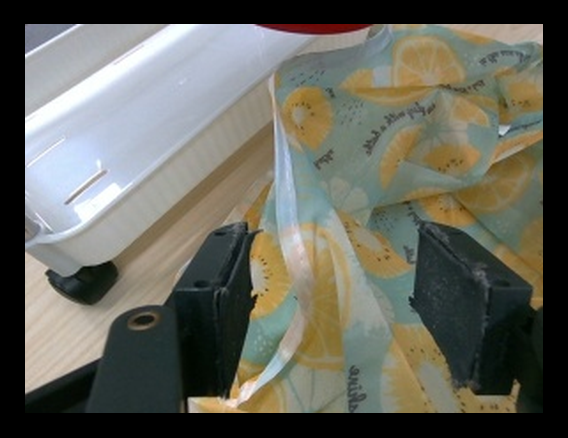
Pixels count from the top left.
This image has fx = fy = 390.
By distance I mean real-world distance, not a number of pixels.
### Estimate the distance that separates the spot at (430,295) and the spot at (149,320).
about 6.5 cm

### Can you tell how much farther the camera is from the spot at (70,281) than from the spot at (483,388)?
about 17.0 cm

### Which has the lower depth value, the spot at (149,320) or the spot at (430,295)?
the spot at (149,320)

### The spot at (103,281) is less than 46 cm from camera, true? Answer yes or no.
yes

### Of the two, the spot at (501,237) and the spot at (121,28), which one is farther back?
the spot at (121,28)

